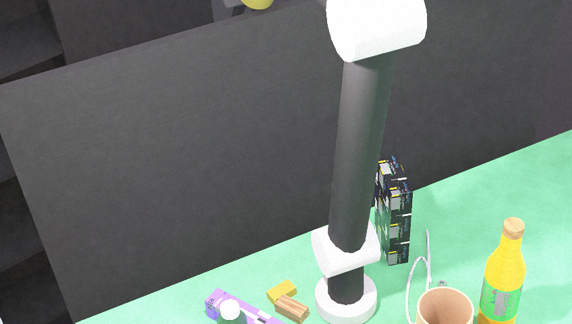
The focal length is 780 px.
**Question:** Say whether the spot at (483, 295) is located less than 0.6 metres from the camera that shot this. Answer yes or no.
**Answer:** no

**Question:** How far does the camera sit from the box near (392, 210)? Answer in a sentence.
**Answer:** I'd estimate 1.31 metres.

**Question:** What depth would a depth sensor at the camera report for the block near (281, 289)? Tell me briefly.
**Answer:** Close to 1.35 metres.

**Question:** Is distance camera to the spot at (335, 314) smaller than 2 metres? Answer yes or no.
**Answer:** yes

**Question:** Give me the depth of the spot at (401, 204). Tell me briefly.
**Answer:** 1.30 metres or so.

**Question:** Compute the norm of the vector from the block near (281, 289) to the box near (392, 210). Answer in a sentence.
**Answer:** That's roughly 0.24 metres.

